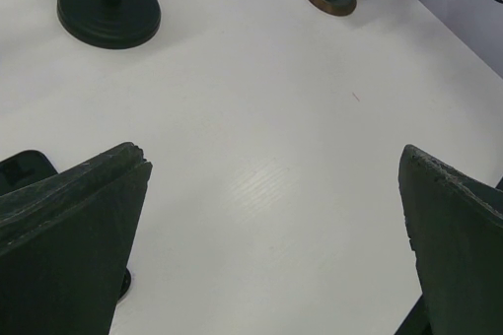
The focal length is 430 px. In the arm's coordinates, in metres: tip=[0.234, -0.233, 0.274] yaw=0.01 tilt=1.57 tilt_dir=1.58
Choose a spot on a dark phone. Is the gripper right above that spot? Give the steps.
Dark phone: at (21, 170)
Going straight down, the gripper lands at: (162, 315)
Offset right in the picture ≈ -0.138 m
Offset up in the picture ≈ 0.095 m
Picture right, in the arm's axes = (cos(yaw), sin(yaw)) = (cos(0.01), sin(0.01)) = (1.000, 0.010)
Picture up, in the arm's axes = (-sin(yaw), cos(yaw)) = (-0.010, 1.000)
Move = offset right · picture right + offset up · picture up = -0.138 · (1.000, 0.010) + 0.095 · (-0.010, 1.000) = (-0.139, 0.094) m
New position = tip + move = (0.234, -0.233) + (-0.139, 0.094) = (0.095, -0.139) m
Length of the move = √((-0.139)² + 0.094²) = 0.168 m
Lined up (within 0.02 m)? 0.168 ≥ 0.02, so no
